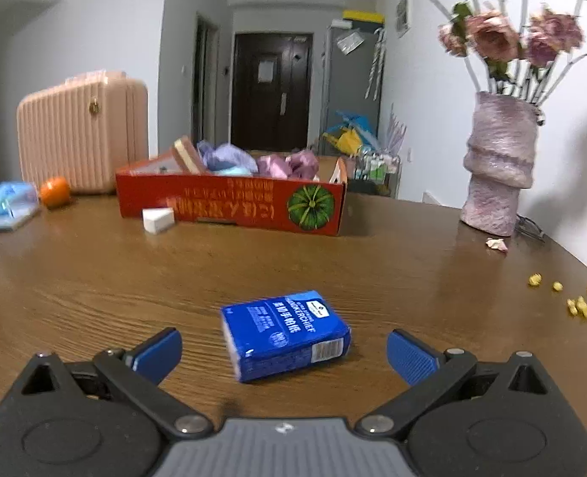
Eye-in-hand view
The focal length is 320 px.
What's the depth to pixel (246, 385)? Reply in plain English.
The depth is 18.0cm.

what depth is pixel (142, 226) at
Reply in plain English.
It's roughly 40.7cm from the lens.

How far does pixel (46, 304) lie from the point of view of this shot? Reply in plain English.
Depth: 22.4cm.

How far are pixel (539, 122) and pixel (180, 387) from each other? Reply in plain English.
I get 60.1cm.

